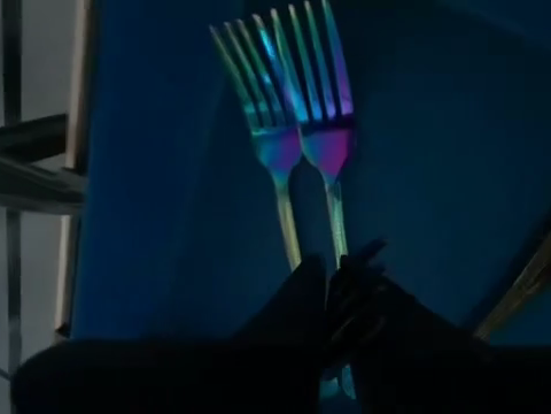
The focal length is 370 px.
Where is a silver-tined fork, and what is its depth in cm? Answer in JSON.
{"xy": [274, 128], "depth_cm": 16.0}
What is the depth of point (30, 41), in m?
1.162
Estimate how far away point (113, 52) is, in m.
0.120
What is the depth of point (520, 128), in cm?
14.1
